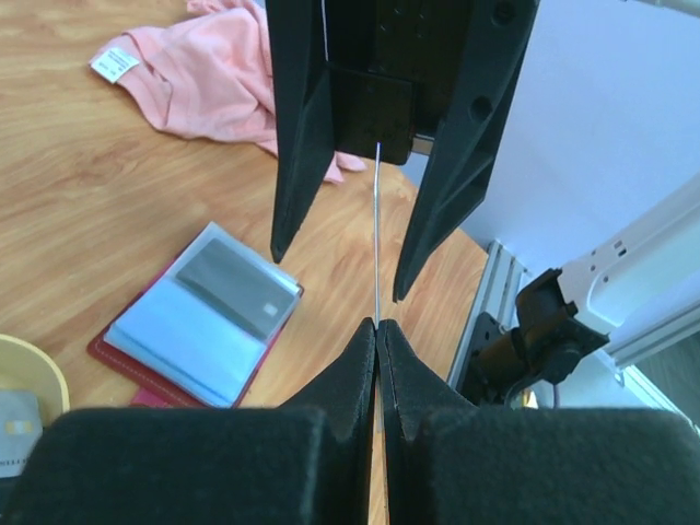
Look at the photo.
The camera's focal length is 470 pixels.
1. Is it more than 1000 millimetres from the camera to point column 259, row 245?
No
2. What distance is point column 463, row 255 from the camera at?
682 millimetres
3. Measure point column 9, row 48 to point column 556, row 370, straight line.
570 millimetres
